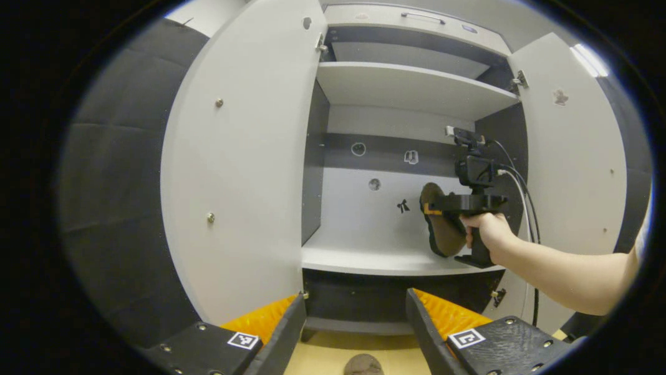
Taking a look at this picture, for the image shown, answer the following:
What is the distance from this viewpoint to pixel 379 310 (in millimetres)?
408

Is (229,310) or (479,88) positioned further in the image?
(479,88)

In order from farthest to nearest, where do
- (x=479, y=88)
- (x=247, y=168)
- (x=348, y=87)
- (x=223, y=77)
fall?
1. (x=348, y=87)
2. (x=479, y=88)
3. (x=247, y=168)
4. (x=223, y=77)

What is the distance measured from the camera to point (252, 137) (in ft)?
0.614

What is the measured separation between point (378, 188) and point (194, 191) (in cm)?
52.7

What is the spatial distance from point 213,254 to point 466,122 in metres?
0.723

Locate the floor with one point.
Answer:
(324,368)

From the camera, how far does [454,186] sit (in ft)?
1.779

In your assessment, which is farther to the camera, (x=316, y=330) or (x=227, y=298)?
(x=316, y=330)

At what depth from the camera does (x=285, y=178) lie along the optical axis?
0.929ft

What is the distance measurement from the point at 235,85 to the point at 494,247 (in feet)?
1.273

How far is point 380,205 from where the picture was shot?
0.591m

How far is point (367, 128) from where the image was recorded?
1.901ft

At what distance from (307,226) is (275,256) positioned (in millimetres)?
211

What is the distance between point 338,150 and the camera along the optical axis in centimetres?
60.0

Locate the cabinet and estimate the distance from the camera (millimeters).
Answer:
(411, 87), 388 millimeters

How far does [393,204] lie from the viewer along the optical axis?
583mm

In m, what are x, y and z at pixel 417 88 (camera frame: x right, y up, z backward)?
(0.193, 0.268, -0.387)

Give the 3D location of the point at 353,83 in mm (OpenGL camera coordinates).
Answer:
(44, 283, -417)
